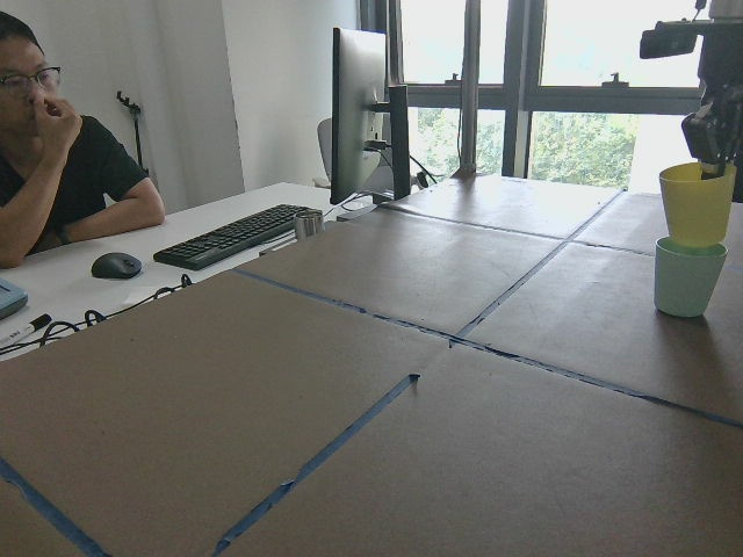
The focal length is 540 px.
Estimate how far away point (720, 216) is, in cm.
58.7
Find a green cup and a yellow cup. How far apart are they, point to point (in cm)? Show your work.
Green cup: pixel (687, 272), depth ≈ 61.6 cm
Yellow cup: pixel (698, 203), depth ≈ 58.0 cm
Difference in the image plane ≈ 7.4 cm
Depth difference = 61.6 - 58.0 = 3.6 cm
Distance = sqrt(difference in the image plane^2 + depth difference^2) = sqrt(7.4^2 + 3.6^2) = 8.2 cm
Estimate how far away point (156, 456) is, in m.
0.456
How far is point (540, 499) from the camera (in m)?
0.398
